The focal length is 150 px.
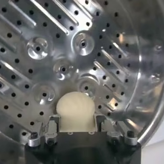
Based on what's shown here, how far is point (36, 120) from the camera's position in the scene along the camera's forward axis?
0.761ft

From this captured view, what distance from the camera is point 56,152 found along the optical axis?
134mm

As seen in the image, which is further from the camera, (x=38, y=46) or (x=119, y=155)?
(x=38, y=46)

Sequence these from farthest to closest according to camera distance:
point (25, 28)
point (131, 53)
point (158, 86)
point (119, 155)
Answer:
point (131, 53) → point (158, 86) → point (25, 28) → point (119, 155)

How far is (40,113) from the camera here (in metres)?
0.23

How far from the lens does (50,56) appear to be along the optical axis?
22.3cm

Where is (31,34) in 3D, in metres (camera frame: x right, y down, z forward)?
(-0.074, -0.068, 0.211)

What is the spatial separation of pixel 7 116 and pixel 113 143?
16.2cm

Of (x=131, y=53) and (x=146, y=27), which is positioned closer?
(x=146, y=27)

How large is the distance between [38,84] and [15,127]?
77mm

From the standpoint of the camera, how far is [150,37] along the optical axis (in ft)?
0.78

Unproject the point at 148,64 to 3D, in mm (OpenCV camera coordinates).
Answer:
(110, -29, 256)

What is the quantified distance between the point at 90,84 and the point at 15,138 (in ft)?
0.49

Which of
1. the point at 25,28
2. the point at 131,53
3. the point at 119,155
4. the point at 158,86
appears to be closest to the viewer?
the point at 119,155

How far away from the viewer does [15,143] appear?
22.5cm

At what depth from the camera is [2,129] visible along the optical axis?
0.716 ft

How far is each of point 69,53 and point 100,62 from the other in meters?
0.06

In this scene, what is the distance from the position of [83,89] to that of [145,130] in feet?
0.36

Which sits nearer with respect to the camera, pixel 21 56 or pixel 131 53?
pixel 21 56

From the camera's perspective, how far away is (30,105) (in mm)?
226

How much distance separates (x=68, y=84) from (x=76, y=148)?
11.7cm

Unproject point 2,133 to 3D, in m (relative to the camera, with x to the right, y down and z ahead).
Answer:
(-0.124, 0.080, 0.219)

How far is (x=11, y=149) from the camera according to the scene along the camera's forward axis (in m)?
0.21
